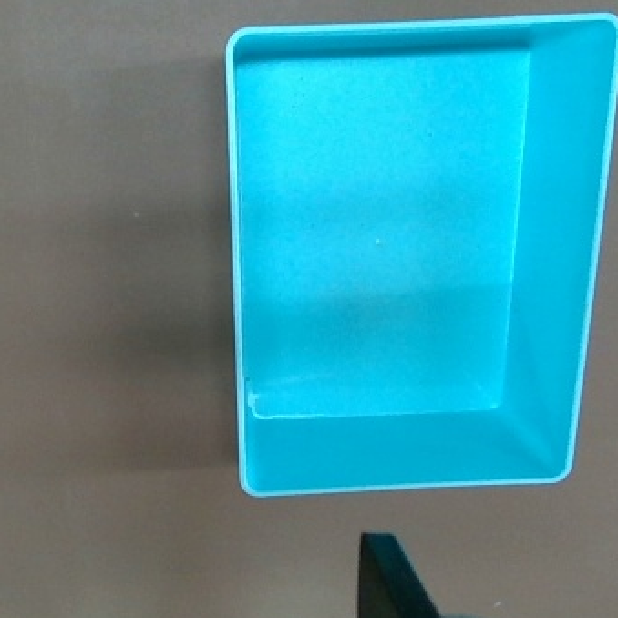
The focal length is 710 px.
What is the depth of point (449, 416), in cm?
59.7
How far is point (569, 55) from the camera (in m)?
0.47
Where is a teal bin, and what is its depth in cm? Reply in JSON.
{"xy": [422, 163], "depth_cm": 54.0}
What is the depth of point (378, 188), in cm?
54.6
